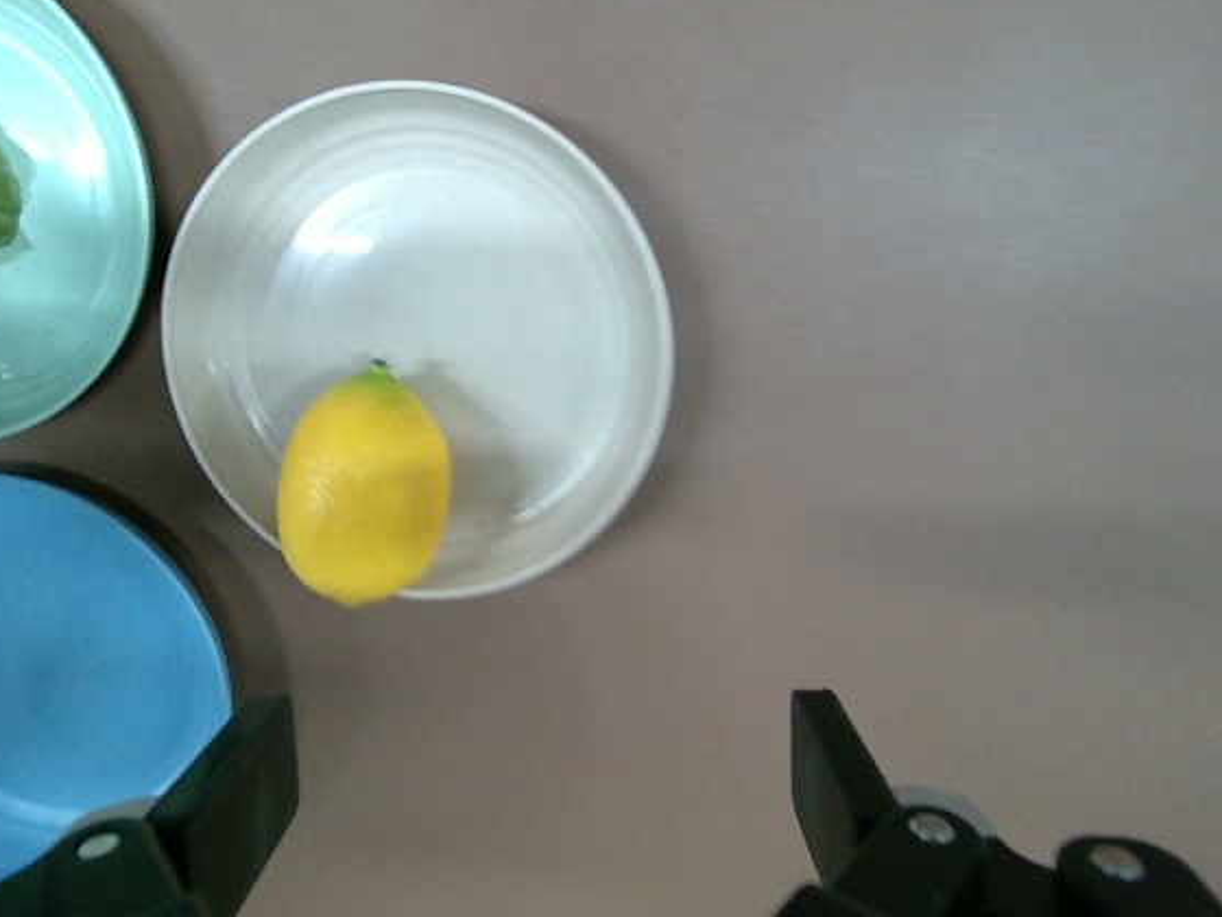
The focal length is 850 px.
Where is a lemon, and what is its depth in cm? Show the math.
Position in the image: (365, 470)
Edge pixels: (309, 408), (415, 579)
Apparent size = sqrt((415 - 309)^2 + (579 - 408)^2) = 201 px
Physical size ≈ 7.3 cm
Distance from the camera = focal length * physical size / apparent size = 850 * 7.3 / 201 = 30.9 cm
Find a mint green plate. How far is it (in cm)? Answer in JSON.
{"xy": [44, 306], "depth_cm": 35.0}
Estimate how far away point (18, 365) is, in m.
0.355
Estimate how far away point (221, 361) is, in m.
0.345
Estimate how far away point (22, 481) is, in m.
0.350
